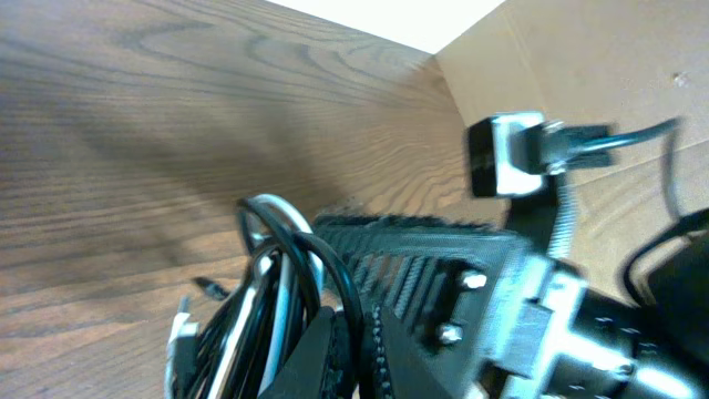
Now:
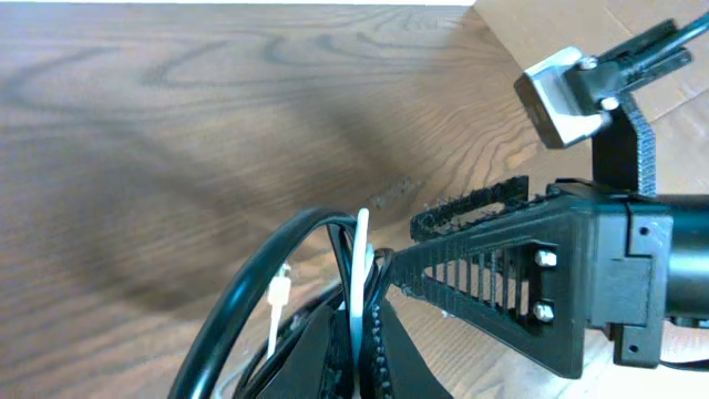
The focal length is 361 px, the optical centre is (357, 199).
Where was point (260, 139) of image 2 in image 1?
[225, 129]
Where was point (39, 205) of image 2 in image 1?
out of view
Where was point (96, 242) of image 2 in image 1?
[36, 195]
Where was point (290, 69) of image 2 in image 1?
[266, 68]
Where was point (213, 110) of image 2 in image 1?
[184, 89]
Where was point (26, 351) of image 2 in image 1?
out of view
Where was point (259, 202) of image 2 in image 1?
[213, 190]
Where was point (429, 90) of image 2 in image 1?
[384, 121]
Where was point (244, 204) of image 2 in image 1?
[197, 189]
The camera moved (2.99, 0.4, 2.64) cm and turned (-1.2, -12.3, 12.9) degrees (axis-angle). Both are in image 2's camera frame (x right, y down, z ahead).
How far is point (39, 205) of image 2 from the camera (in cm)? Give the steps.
In image 1: out of view, so can't triangulate
Depth: about 25.3 cm
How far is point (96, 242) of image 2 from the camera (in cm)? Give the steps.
In image 1: (36, 195)
Lens distortion: small
Corrected for the turn = (36, 195) rotated by (1.2, 12.3, -12.9) degrees = (159, 242)
Parallax in x = 159 - 96 = 63 px
Pixels from centre = 159 - 357 = -198 px
Depth = (focal length * move right - pixels from centre * move ahead) / parallax = (361 * 2.99 - (-198) * 2.64) / 63 = (1079.39 - (-522.72)) / 63 = 1602.11 / 63 = 25.4 cm
